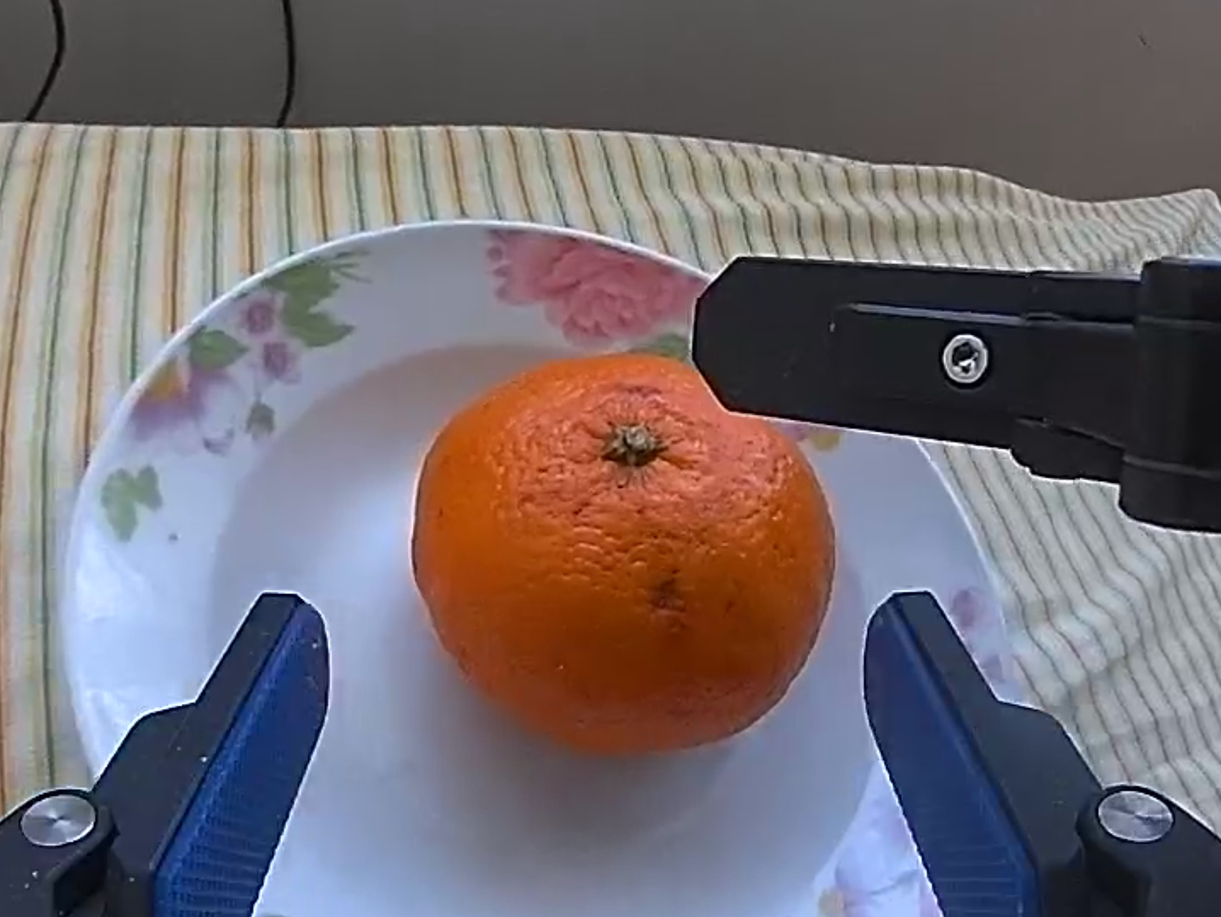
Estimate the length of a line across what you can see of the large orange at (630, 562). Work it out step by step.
True size: about 7.3 cm
Endpoints: (443, 429), (793, 678)
Size in the image = sqrt((793 - 443)^2 + (678 - 429)^2) = 430 px
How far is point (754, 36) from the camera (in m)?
0.510
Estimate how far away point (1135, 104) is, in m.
0.614
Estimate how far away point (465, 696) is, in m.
0.186
